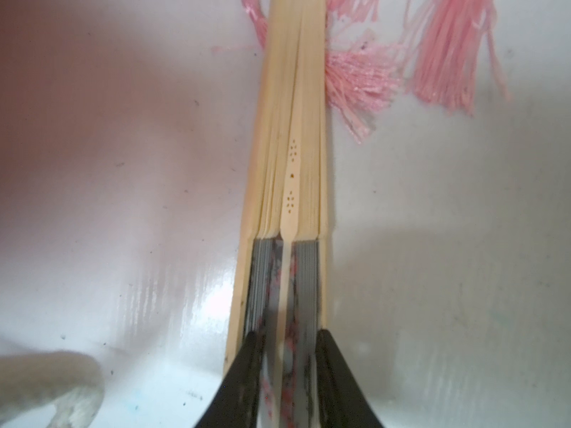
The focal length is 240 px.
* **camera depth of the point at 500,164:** 9.8 cm.
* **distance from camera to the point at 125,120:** 11.6 cm.
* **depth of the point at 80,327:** 12.2 cm.
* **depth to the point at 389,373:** 10.7 cm.
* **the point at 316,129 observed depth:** 10.3 cm.
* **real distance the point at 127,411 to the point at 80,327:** 4.6 cm.
